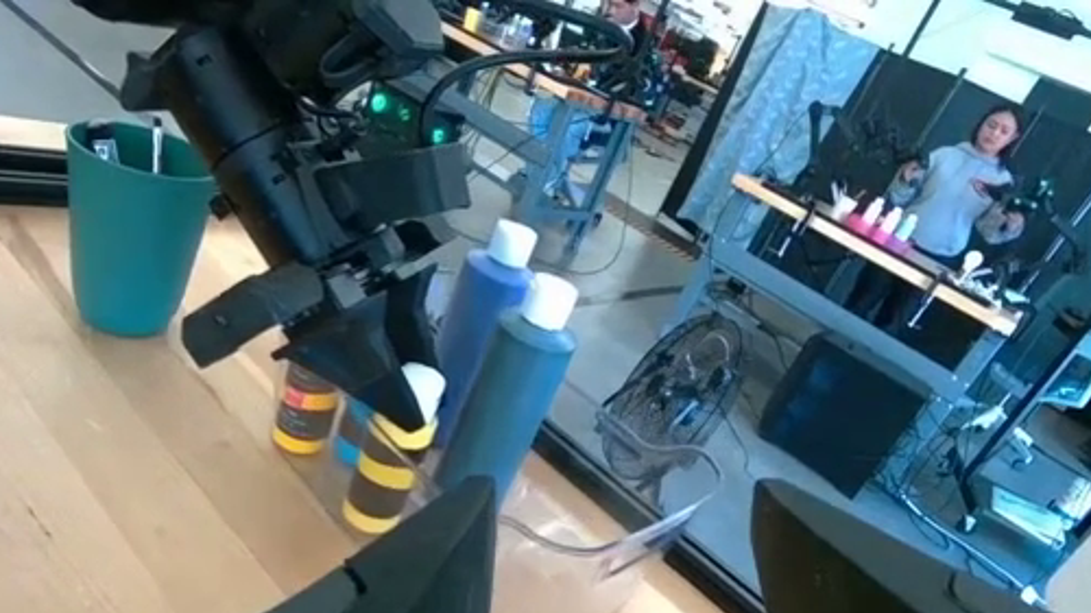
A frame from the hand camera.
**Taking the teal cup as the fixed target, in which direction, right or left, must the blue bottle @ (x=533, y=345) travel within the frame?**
left

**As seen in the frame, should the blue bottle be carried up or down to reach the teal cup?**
up

